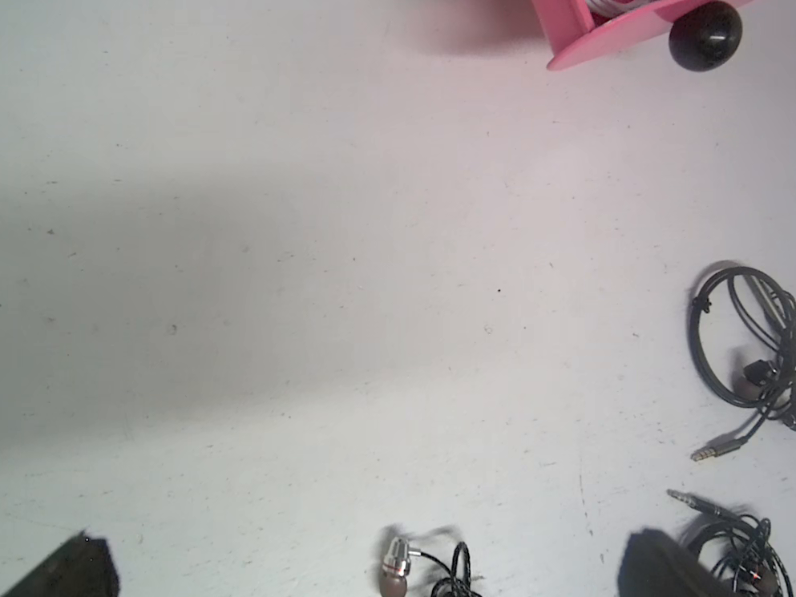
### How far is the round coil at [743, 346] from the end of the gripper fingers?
327 mm.

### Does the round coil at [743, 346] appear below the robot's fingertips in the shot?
No.

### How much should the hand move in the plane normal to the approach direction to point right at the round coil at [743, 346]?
228 mm right and 108 mm down.

